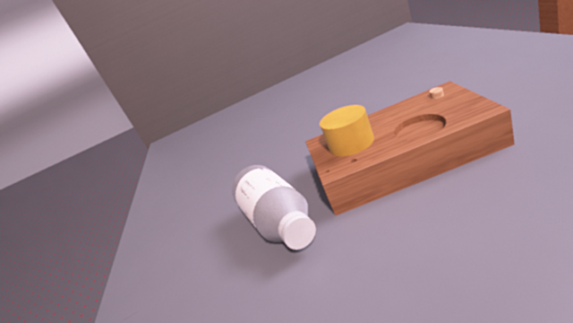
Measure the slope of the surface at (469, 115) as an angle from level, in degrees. 0
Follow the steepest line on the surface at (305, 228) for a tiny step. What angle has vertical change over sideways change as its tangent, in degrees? 90
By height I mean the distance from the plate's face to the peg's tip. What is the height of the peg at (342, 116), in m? 0.033
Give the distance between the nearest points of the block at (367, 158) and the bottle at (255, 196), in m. 0.020
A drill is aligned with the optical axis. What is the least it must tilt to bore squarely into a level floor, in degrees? 64
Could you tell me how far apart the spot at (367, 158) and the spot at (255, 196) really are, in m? 0.114
